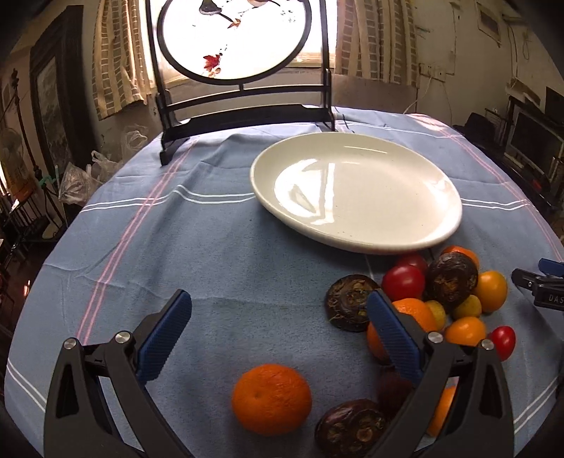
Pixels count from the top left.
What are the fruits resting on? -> They are on a table covered with a blue cloth.
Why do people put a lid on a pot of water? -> A lid traps heat, so the water boils sooner.
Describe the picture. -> A robot gripper reaches over a table holding an empty white plate, oranges, small red and yellow fruits and some dark wrinkled ones, with a framed round decorative panel behind.
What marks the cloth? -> It has thin white and pink stripes.
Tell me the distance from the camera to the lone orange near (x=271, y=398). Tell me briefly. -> 0.084 m, roughly.
